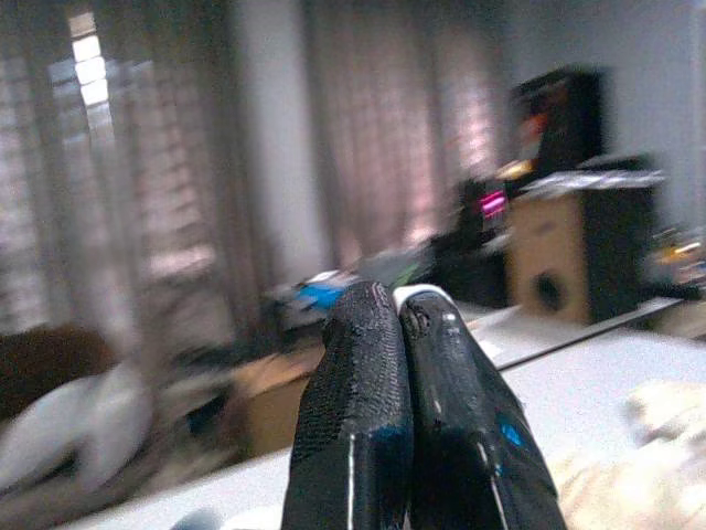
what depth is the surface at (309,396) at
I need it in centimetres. 6.8 centimetres
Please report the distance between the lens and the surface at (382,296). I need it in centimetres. 8.4 centimetres
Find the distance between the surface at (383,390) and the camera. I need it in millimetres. 61 millimetres
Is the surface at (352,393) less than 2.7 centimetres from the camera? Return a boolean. false
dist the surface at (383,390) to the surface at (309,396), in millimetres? 13 millimetres
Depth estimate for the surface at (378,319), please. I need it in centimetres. 7.5 centimetres
